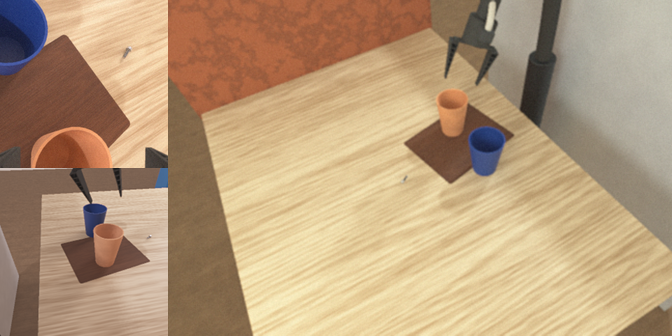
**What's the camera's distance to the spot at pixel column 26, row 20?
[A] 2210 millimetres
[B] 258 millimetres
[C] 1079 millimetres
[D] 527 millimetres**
[B] 258 millimetres

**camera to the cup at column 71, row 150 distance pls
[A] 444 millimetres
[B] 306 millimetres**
[B] 306 millimetres

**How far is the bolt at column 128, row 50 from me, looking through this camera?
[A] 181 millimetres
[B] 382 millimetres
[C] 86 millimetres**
[B] 382 millimetres

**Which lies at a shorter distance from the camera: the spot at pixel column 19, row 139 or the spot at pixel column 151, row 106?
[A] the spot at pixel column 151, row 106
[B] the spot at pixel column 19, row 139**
[B] the spot at pixel column 19, row 139

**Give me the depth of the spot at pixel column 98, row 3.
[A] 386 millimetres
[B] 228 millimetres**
[A] 386 millimetres

